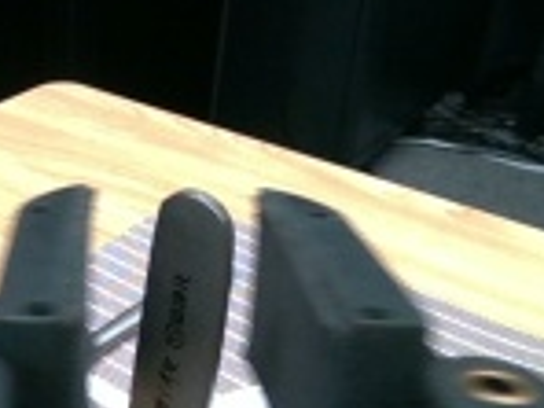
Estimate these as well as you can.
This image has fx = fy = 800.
need distance the point at (134, 281) to the point at (398, 134)
Answer in feet. Digits only.
Answer: 5.1
Is the point at (365, 134) nearer to the camera than the point at (362, 321), or the other way round?
Answer: point at (362, 321)
Say whether the point at (505, 42) is located less than 10 ft from the camera that shot this.
Answer: yes
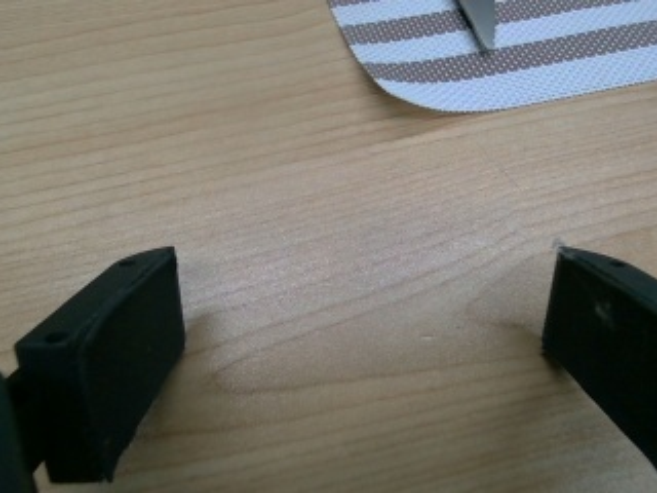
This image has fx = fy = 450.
need distance the point at (5, 62) to the point at (485, 163)
Answer in feet. Digits only.
Answer: 0.5
Is the point at (397, 292) nearer to the camera than the point at (76, 126), or the other way round?
Answer: point at (397, 292)
Say whether the point at (333, 459) is located less than 0.56 ft from the camera that shot this.
Answer: yes
